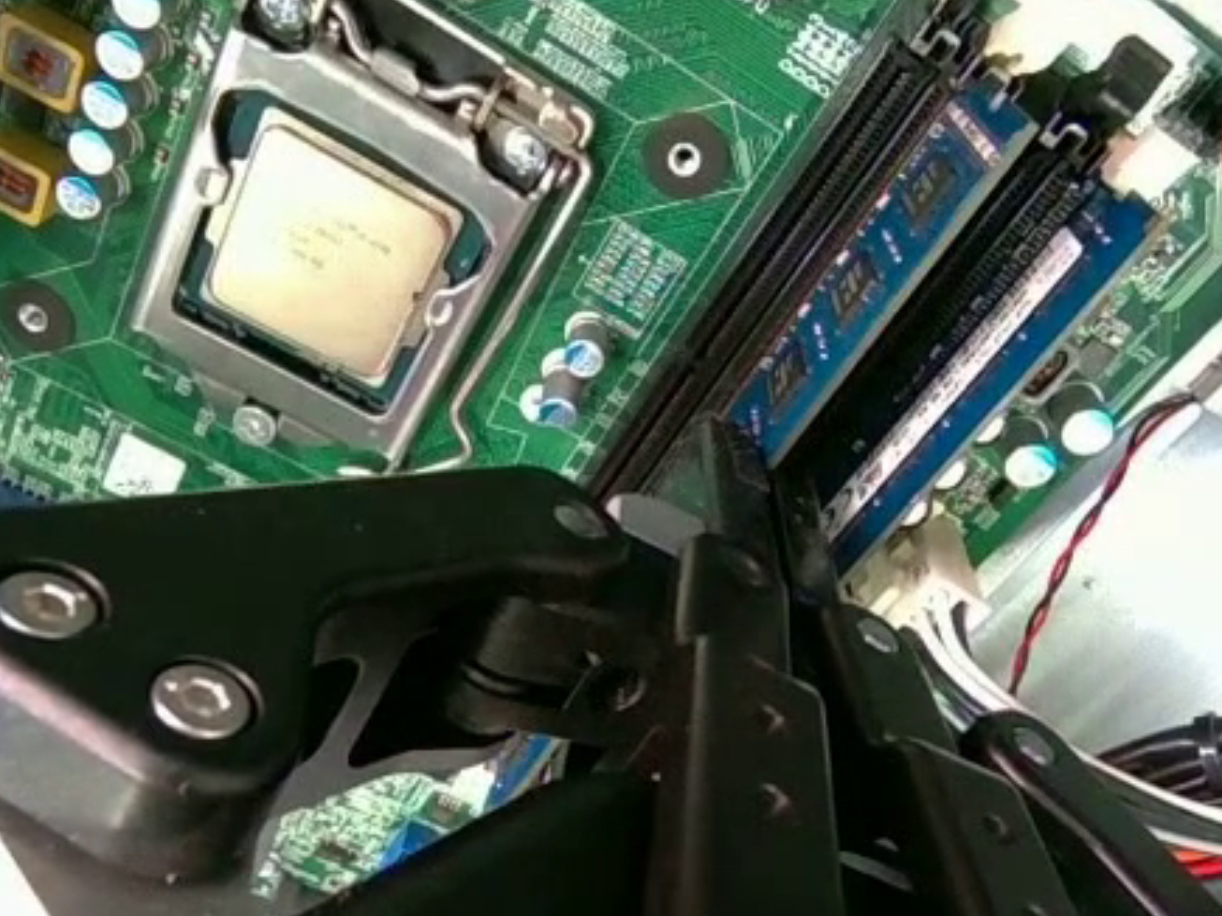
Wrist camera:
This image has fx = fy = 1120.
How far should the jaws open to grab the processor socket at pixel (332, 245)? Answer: About 3.1 centimetres.
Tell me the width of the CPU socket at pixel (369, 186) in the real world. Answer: About 5.0 centimetres.
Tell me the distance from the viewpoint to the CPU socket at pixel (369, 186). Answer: About 15.4 centimetres.
